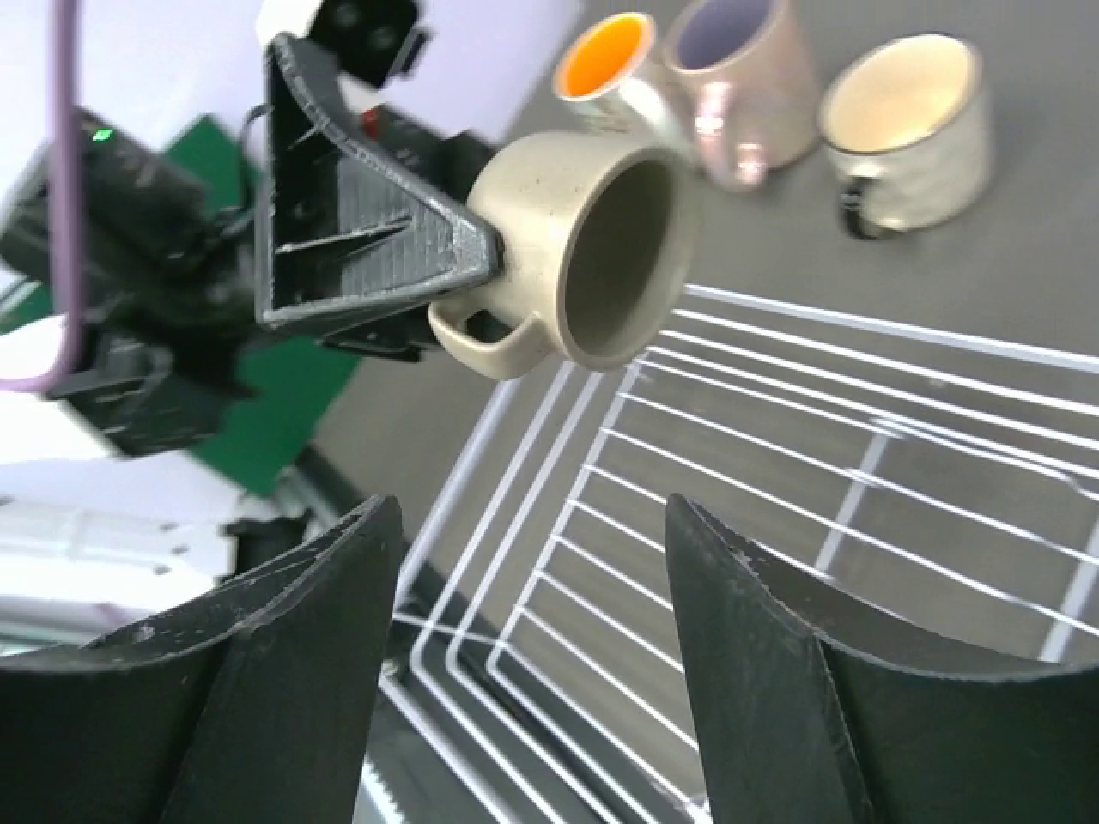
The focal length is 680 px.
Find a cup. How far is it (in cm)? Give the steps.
Position in the image: (558, 213)
Opposite edges: (530, 369), (613, 136)
Span in pixels = sqrt((613 - 530)**2 + (369 - 136)**2) = 247 px
True span ~ 6.6 cm
Depth = focal length * true span / span in pixels = 680 * 6.6 / 247 = 18.2 cm
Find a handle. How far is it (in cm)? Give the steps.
Position in the image: (742, 172)
Opposite edges: (702, 90), (749, 190)
Span in pixels = sqrt((749 - 702)**2 + (190 - 90)**2) = 110 px
True span ~ 8.1 cm
Depth = focal length * true span / span in pixels = 680 * 8.1 / 110 = 50.1 cm
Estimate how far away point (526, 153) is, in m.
0.187
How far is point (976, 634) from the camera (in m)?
0.343
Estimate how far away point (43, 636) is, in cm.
68.0
